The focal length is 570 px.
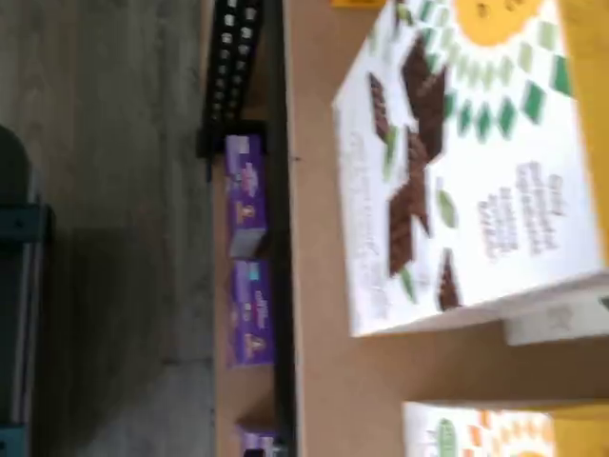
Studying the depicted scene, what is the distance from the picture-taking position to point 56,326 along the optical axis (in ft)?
3.134

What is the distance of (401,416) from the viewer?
12.30 inches

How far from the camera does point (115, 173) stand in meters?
1.045

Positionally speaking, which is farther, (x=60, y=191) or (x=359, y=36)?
(x=60, y=191)

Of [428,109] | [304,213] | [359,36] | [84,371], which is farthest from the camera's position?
[84,371]

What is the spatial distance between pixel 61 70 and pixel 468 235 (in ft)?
3.516

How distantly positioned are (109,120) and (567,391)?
95.3 cm

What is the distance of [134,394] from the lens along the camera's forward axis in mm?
955

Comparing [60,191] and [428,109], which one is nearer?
[428,109]

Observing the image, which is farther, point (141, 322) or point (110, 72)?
point (110, 72)

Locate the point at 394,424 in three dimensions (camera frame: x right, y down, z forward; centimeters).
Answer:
(4.4, 10.0, 31.1)

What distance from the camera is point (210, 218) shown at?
1065mm

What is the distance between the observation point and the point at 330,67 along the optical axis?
14.03 inches

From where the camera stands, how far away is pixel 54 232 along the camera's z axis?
0.998 m

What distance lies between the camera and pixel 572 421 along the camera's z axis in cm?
18.7

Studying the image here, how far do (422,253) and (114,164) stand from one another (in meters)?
0.932

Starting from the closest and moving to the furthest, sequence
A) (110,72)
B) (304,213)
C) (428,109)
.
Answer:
1. (428,109)
2. (304,213)
3. (110,72)

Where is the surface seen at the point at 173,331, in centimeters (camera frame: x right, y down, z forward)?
(-24.1, 16.1, 99.5)

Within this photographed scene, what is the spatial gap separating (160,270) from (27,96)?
0.400 metres

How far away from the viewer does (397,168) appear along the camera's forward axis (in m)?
0.244

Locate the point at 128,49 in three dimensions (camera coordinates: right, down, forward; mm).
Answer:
(-354, -366, 1114)

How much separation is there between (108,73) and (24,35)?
165mm
